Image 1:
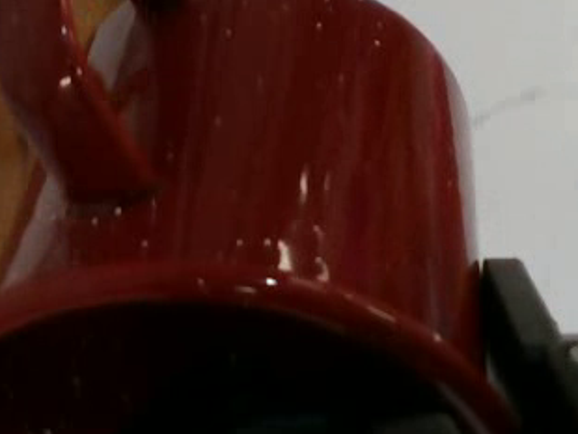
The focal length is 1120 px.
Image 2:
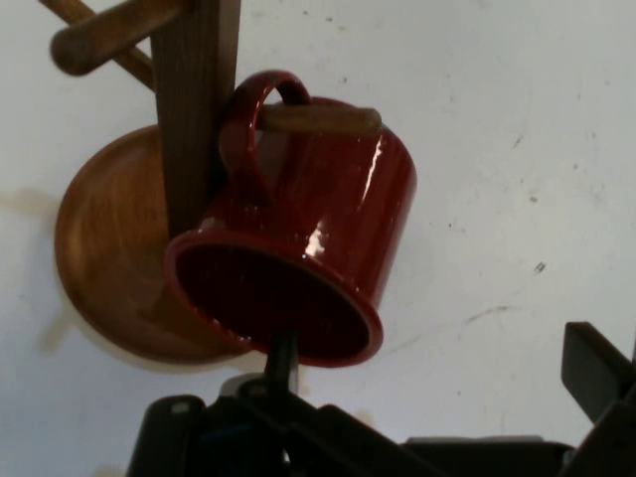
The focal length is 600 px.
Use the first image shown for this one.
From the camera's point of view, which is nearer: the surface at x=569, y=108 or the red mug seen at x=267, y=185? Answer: The closer one is the red mug seen at x=267, y=185.
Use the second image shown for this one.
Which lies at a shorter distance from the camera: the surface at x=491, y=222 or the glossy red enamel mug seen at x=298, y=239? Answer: That's the glossy red enamel mug seen at x=298, y=239.
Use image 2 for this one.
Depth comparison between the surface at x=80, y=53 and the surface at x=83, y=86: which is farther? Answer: The surface at x=83, y=86 is deeper.
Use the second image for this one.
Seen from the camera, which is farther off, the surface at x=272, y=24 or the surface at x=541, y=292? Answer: My answer is the surface at x=272, y=24.
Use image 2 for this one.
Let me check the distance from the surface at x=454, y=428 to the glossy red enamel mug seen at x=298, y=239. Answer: It comes to 175 mm.
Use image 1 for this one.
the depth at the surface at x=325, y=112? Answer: 158 mm from the camera.
